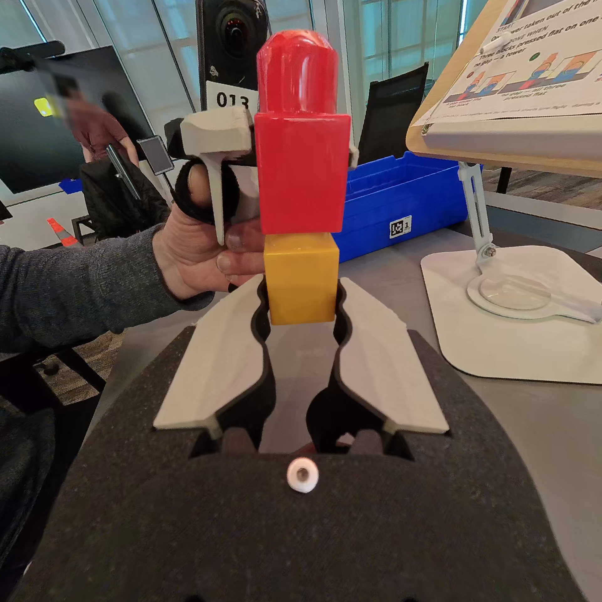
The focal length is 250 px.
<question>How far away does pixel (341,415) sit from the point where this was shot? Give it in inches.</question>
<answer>about 2.9 in</answer>
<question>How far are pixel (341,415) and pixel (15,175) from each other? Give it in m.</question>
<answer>about 4.468 m</answer>
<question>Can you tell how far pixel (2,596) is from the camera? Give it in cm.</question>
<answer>about 19.2 cm</answer>
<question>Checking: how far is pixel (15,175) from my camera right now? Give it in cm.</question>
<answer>about 282.7 cm</answer>
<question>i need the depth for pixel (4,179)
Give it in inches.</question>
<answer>about 111.0 in</answer>
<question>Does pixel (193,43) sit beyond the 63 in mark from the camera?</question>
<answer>yes</answer>
